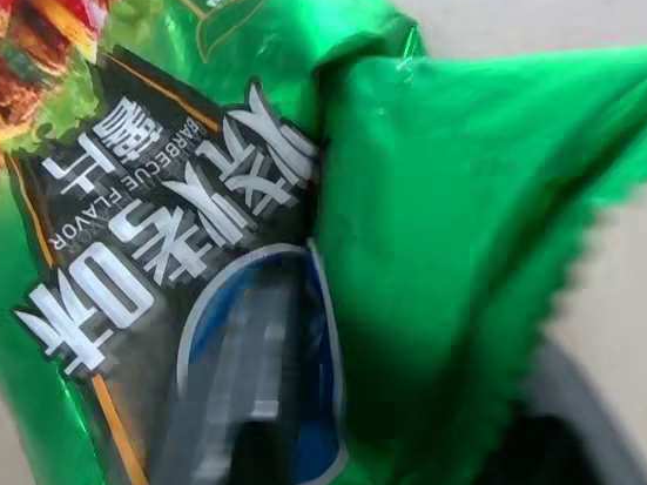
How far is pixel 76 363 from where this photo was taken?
86mm

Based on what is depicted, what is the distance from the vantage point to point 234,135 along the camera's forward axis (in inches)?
3.58

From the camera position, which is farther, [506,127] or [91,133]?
[91,133]

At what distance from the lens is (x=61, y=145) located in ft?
0.313

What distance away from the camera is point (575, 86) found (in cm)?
6.5

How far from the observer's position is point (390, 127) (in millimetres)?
77

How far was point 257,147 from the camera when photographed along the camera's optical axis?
3.55 inches

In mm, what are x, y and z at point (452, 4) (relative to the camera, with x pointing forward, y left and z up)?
(117, -33, 61)

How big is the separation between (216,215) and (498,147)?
0.052 metres

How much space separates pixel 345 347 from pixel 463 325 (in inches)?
0.77

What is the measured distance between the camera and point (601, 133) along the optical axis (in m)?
0.066

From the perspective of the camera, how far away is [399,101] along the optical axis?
7.8cm

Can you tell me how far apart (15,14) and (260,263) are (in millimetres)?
77

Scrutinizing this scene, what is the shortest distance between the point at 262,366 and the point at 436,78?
5.4 centimetres

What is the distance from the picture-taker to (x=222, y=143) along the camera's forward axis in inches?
3.59

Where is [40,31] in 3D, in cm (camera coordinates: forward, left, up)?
(9.7, 6.1, 4.6)

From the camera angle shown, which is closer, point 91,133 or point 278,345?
point 278,345

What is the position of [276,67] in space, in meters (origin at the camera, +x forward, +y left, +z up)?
(0.090, 0.009, 0.034)

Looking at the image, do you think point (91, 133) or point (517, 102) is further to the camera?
point (91, 133)

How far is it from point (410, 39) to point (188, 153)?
0.052 m

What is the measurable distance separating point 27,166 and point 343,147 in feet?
0.221
